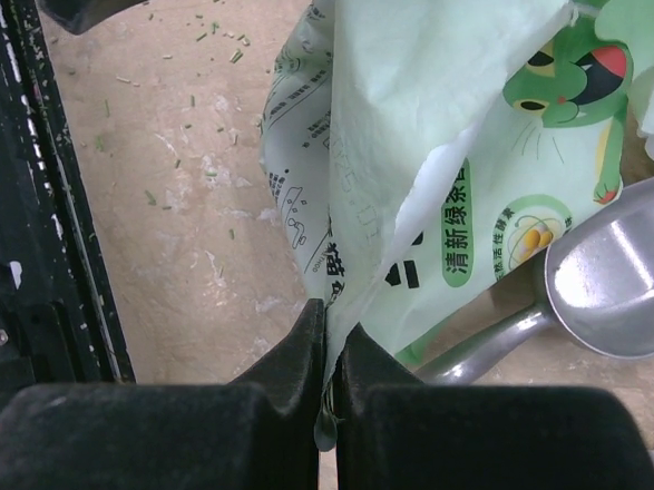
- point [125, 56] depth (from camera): 11.5 inches
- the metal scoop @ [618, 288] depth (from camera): 9.7 inches
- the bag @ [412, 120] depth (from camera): 4.0 inches
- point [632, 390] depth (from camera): 9.6 inches
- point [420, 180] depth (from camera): 4.0 inches
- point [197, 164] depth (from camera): 11.1 inches
